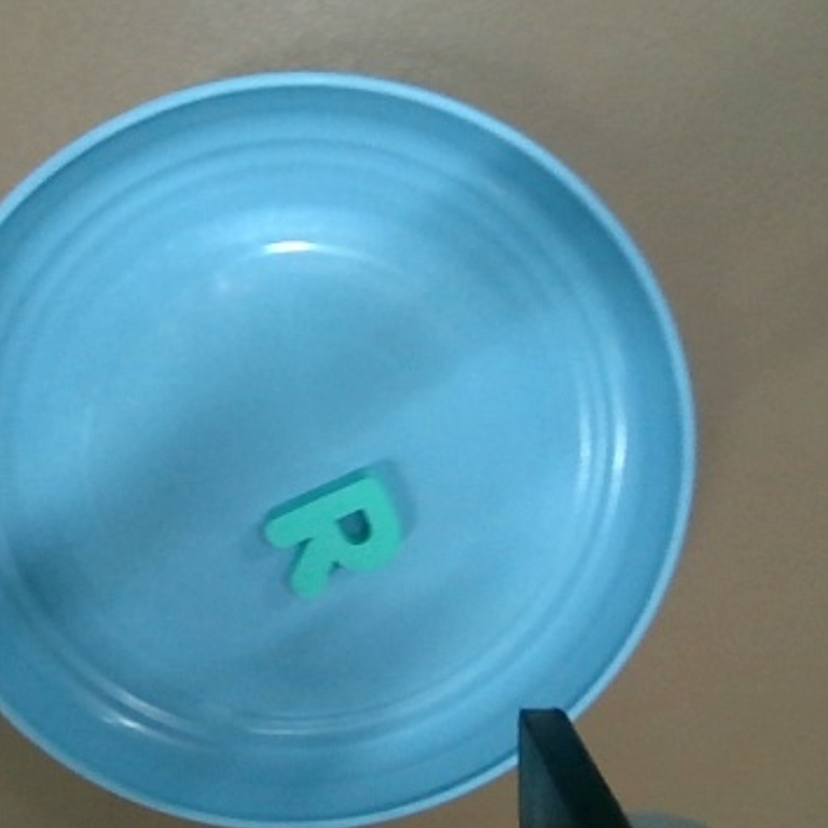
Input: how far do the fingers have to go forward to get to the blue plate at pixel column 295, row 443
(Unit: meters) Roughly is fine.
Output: 0.09 m
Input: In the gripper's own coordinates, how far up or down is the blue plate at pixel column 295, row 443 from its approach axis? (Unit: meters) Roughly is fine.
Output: up by 0.04 m
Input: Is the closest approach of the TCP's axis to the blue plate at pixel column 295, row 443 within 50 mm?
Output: yes
